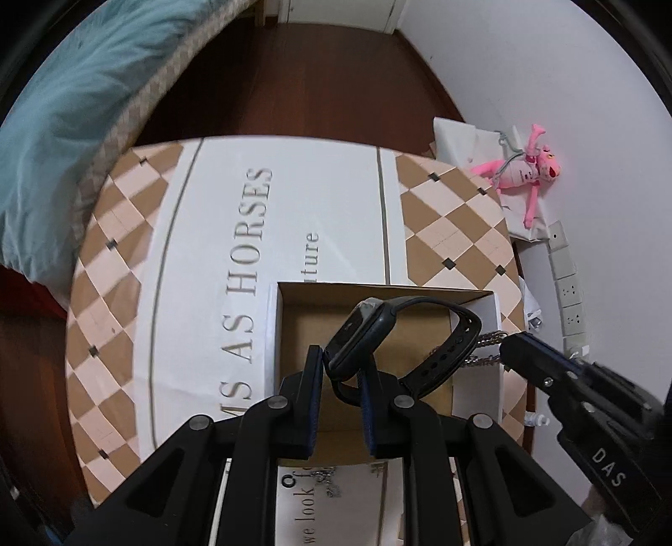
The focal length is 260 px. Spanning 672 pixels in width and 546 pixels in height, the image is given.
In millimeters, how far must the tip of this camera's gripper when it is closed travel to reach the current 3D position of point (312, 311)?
100

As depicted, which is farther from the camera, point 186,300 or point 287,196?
point 287,196

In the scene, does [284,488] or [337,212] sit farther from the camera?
[337,212]

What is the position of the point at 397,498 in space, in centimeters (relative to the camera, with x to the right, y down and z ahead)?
(6.3, 22.1, 19.3)

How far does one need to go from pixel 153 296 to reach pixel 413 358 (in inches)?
10.27

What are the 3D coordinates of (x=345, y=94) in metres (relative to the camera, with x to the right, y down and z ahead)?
(0.037, -0.894, 0.966)

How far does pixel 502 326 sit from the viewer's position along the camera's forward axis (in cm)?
26.3

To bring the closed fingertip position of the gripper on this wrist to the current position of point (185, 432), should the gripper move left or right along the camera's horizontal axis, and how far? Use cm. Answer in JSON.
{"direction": "left", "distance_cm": 4.6}

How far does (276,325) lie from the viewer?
0.158 m

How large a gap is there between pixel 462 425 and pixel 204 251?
0.806ft

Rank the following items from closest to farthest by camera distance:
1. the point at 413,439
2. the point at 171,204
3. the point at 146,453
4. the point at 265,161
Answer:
the point at 413,439 < the point at 146,453 < the point at 171,204 < the point at 265,161

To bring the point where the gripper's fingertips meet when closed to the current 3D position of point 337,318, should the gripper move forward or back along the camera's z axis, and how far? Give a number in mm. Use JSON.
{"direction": "forward", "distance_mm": 100}

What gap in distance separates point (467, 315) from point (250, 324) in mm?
174

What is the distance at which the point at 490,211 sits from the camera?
30.6 cm

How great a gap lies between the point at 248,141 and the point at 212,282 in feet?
0.596

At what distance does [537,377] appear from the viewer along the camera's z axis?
0.310ft

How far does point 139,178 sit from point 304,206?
0.222 m

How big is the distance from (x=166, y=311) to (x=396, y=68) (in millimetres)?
1736

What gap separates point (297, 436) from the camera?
0.229ft

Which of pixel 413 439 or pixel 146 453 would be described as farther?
pixel 146 453

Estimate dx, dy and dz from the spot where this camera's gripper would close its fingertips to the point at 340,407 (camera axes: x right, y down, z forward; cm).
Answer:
(0.4, 7.4, 8.1)

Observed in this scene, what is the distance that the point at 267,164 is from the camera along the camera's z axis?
0.865 feet

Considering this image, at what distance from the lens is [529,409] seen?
0.644 m

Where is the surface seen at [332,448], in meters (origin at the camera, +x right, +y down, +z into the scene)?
(-0.004, 0.122, 0.164)

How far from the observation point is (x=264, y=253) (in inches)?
9.33

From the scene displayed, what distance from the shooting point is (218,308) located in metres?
0.216

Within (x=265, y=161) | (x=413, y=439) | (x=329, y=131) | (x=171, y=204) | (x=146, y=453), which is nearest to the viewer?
(x=413, y=439)
